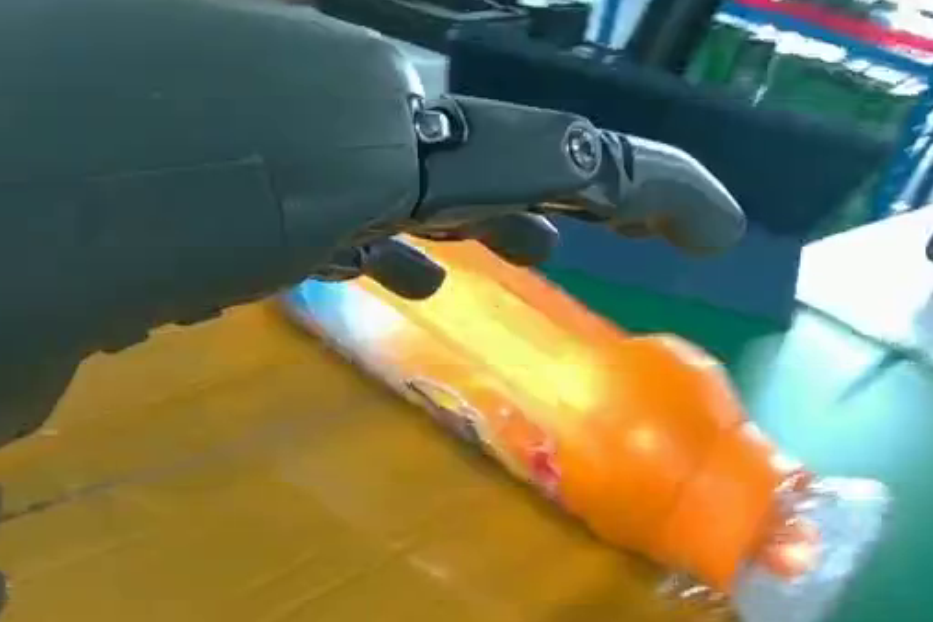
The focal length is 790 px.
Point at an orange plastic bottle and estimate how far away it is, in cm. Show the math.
Position in the image: (598, 405)
Edge pixels: (534, 485), (640, 335)
Apparent size = sqrt((640 - 534)^2 + (485 - 335)^2) = 184 px
Real size: about 6.3 cm
Distance = focal length * real size / apparent size = 790 * 6.3 / 184 = 27.0 cm
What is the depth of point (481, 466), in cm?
31.0
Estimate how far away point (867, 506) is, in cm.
23.6
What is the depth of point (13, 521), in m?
0.230
